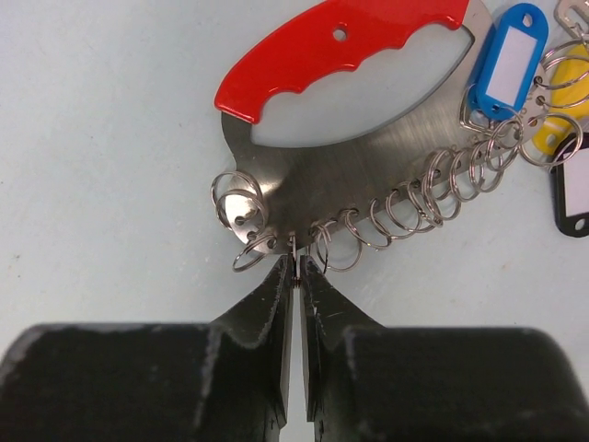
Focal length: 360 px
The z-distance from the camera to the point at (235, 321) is 3.2 in.
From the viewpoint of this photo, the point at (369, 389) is 1.3 in away.
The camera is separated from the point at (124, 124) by 6.0 in.
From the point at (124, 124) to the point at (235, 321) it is 4.5 in.
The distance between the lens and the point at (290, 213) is 6.3 in.
